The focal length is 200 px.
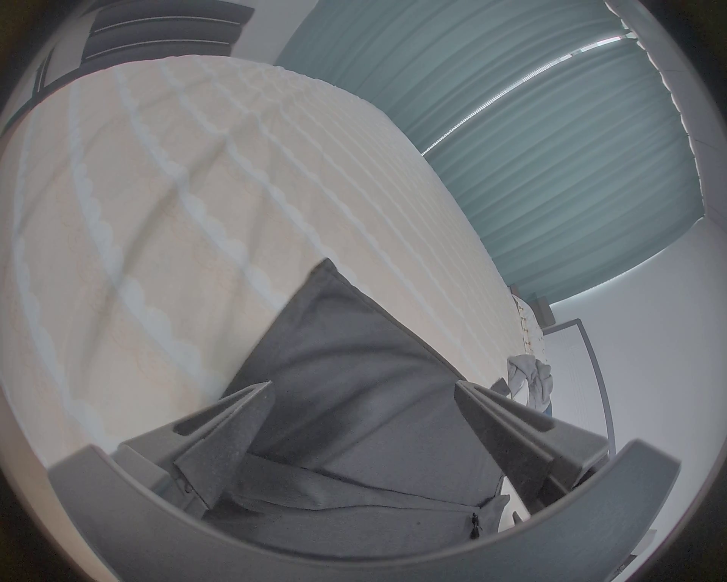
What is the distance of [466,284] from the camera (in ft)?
1.589

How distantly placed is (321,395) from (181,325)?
109 millimetres

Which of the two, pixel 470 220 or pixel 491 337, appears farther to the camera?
pixel 470 220

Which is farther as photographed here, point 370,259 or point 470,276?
point 470,276

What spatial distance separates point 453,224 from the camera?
2.176 feet

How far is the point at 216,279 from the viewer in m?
0.122

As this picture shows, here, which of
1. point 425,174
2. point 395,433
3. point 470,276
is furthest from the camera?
point 425,174

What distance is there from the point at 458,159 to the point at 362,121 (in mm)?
1018

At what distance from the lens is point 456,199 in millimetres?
1325

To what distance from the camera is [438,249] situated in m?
0.433

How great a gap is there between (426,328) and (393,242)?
0.462ft

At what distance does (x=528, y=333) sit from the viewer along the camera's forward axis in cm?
100.4

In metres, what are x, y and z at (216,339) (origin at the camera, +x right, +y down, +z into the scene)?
(-0.097, 0.032, 0.110)

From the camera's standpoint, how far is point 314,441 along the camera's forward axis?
11.6 cm

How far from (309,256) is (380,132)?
0.665 meters

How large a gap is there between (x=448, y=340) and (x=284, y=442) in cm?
28.3

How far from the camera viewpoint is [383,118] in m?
0.739

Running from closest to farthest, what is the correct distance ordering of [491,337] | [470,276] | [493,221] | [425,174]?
[491,337] < [470,276] < [425,174] < [493,221]

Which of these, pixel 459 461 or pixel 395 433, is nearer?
pixel 395 433

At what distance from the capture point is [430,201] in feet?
1.857

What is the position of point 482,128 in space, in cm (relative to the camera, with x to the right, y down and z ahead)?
(80.0, -108.4, 94.3)

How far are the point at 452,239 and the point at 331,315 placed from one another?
51.8cm

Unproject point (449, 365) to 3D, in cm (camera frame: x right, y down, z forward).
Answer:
(13.3, 11.4, 27.4)
